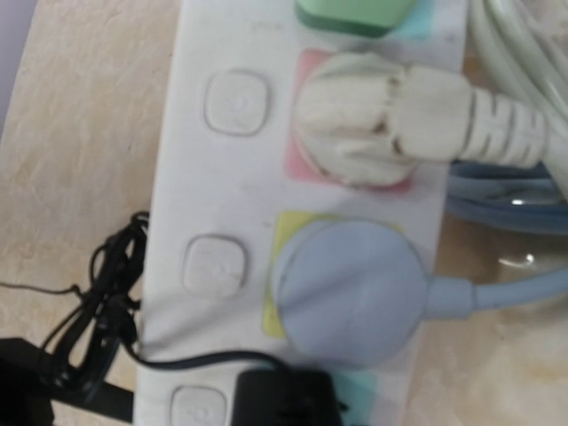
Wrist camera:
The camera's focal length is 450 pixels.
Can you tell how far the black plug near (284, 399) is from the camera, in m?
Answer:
The camera is 0.101 metres from the black plug near (284, 399).
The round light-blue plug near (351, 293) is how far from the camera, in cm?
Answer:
About 10.7 centimetres from the camera.
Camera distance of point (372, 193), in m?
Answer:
0.115 metres.
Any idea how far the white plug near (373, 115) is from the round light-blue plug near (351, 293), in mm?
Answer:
42 millimetres or so.
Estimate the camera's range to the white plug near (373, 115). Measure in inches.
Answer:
3.7 inches or so.
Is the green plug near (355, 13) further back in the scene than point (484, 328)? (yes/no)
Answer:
No
